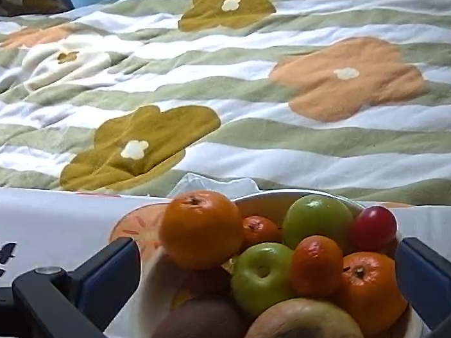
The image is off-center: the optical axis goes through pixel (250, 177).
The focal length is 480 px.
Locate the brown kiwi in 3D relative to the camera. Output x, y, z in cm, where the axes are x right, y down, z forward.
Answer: [-4.2, 13.0, 28.6]
